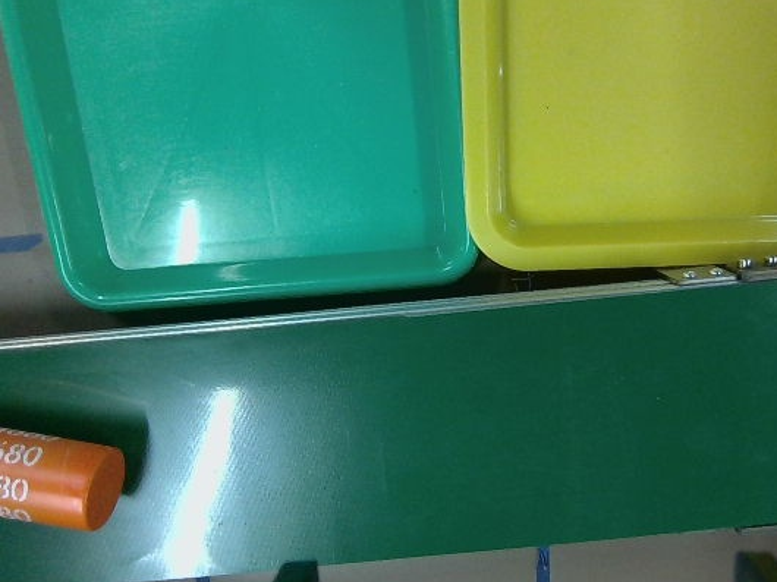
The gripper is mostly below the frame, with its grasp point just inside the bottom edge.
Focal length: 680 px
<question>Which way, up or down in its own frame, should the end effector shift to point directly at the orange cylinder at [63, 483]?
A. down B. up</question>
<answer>A</answer>
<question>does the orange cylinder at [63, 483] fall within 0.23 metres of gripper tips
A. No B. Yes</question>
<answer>A</answer>
